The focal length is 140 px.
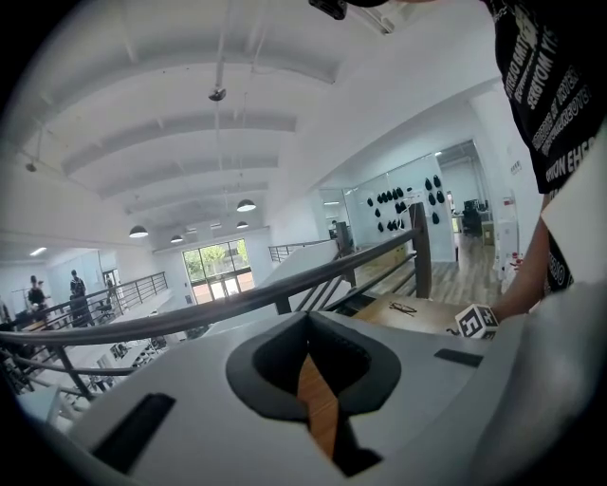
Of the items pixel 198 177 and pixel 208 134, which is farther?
pixel 198 177

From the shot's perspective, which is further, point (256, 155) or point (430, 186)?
point (256, 155)

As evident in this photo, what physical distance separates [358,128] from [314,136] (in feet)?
3.54

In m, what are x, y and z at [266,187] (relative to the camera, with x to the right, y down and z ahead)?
(-1.519, -2.113, 5.297)

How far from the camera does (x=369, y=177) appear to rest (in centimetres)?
346.9

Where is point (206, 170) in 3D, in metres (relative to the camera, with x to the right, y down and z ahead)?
(-2.696, -1.948, 3.233)

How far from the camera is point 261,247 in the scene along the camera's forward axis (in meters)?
6.26

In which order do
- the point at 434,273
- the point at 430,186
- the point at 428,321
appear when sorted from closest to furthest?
1. the point at 428,321
2. the point at 434,273
3. the point at 430,186

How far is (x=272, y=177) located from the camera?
15.296 ft

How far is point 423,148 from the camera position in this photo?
1.93 m

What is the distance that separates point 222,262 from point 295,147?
528.5 cm

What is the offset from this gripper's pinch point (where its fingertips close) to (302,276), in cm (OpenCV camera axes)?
(-2.1, 10.6, 52.8)

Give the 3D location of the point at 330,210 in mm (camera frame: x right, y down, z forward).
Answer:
(860, -1057, 4728)

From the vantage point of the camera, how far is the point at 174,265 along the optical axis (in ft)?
17.34

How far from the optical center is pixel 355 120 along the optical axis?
1628mm

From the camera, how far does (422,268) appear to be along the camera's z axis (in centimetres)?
130.8

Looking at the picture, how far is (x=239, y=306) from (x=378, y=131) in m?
2.23

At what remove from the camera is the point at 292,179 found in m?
3.60

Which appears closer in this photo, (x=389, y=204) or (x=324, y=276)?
(x=324, y=276)

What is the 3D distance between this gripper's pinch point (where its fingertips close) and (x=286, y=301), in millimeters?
543

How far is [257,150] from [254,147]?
0.16m

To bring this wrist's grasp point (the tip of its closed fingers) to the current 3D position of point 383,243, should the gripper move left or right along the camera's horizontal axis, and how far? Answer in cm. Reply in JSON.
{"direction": "right", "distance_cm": 52.7}

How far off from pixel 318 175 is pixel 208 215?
17.044ft

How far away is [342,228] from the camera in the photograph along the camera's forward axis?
253.0 centimetres

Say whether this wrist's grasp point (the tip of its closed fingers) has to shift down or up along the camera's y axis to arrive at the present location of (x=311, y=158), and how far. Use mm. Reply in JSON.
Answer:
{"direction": "up", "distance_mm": 1779}

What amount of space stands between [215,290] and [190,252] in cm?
204.1

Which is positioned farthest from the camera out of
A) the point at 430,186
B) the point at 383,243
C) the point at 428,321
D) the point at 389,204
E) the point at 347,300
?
the point at 389,204
